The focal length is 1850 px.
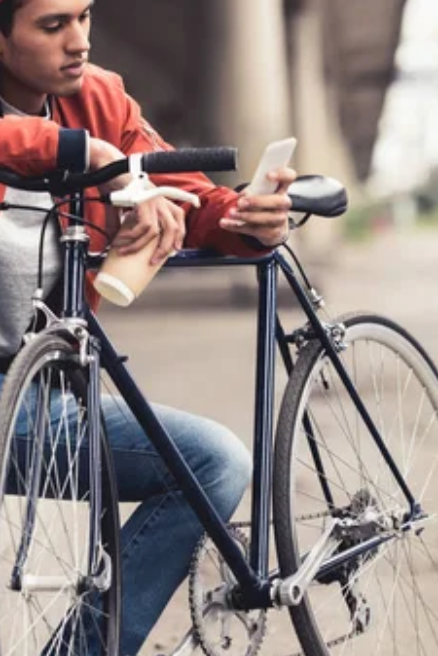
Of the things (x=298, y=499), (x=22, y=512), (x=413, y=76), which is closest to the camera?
(x=22, y=512)

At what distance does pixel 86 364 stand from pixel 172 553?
22.1 inches

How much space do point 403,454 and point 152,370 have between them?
723 centimetres

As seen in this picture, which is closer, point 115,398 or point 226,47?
point 115,398

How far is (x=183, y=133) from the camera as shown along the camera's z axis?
51576 mm

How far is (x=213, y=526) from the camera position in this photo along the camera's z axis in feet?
12.0

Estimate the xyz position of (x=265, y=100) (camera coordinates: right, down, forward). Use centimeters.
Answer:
(44, -214, 1734)

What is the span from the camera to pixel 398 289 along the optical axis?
21490mm

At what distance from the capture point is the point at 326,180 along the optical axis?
382 centimetres

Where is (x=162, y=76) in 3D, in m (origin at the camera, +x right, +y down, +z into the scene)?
(-1.48, -6.58, 48.35)

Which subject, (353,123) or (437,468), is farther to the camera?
(353,123)

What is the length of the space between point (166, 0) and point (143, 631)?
101 ft

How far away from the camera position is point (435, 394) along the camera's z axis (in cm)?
432

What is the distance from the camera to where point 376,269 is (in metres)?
27.6

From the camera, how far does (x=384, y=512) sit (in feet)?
13.3

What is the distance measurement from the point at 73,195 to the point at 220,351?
30.6 ft

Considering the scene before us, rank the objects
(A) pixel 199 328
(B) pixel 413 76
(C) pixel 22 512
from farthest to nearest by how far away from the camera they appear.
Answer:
(B) pixel 413 76 > (A) pixel 199 328 > (C) pixel 22 512

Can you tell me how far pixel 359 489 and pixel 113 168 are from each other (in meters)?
1.14

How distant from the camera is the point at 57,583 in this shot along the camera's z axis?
10.7 feet

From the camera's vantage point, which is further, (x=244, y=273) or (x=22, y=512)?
(x=244, y=273)

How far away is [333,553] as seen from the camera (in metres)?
3.96

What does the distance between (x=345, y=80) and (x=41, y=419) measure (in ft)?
185

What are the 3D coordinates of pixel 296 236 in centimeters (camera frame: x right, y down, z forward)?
(95, -112, 2265)
